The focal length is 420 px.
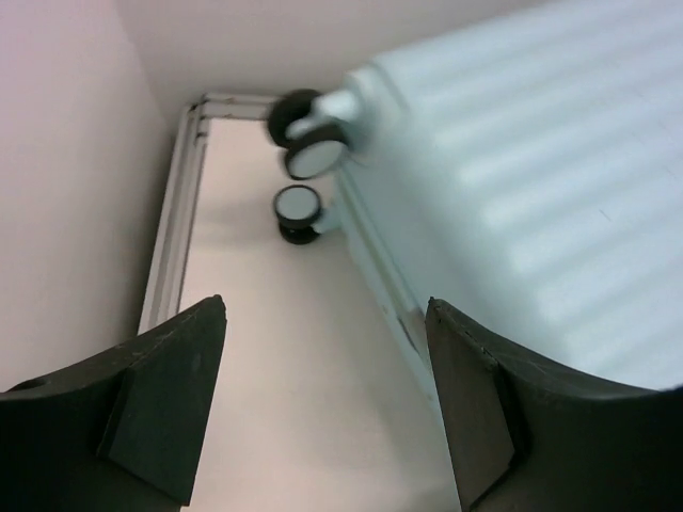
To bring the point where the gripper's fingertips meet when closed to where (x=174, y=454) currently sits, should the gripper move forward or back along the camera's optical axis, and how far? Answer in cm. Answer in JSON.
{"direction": "back", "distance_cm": 4.6}

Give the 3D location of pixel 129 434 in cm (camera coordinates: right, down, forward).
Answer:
(-4.2, 3.5, 8.1)

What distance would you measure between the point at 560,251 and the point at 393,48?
0.407 meters

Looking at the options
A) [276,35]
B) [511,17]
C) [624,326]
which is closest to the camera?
[624,326]

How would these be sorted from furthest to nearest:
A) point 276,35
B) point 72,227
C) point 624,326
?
point 276,35, point 72,227, point 624,326

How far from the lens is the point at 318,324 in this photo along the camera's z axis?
46.6cm

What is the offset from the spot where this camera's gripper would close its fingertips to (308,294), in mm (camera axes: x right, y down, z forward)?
(-35, 25, 329)

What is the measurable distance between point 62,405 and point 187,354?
0.163 feet

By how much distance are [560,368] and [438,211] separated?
0.613 ft

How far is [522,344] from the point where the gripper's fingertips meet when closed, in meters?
0.138

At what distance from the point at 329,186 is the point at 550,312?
35.7cm

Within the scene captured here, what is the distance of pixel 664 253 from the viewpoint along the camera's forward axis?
252 mm

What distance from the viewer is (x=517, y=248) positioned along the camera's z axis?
0.804 feet

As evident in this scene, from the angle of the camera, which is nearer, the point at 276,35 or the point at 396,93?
the point at 396,93

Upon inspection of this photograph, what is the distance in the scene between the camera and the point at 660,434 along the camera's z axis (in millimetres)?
46

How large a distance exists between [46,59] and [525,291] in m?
0.424

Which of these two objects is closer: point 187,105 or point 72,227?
point 72,227

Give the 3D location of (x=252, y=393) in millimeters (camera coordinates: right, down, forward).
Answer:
(-96, 141, 430)

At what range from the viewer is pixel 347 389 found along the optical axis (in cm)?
44.0

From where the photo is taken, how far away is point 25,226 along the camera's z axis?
1.109 feet

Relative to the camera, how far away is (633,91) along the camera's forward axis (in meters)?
0.300

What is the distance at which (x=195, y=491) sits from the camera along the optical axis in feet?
1.282

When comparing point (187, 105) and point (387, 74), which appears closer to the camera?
point (387, 74)

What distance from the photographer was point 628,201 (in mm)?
263

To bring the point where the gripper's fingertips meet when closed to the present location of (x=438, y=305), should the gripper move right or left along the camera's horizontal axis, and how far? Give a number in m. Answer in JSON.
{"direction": "right", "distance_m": 0.037}

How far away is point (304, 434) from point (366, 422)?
0.210 feet

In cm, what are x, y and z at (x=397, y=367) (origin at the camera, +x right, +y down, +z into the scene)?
(5.6, 12.1, 45.4)
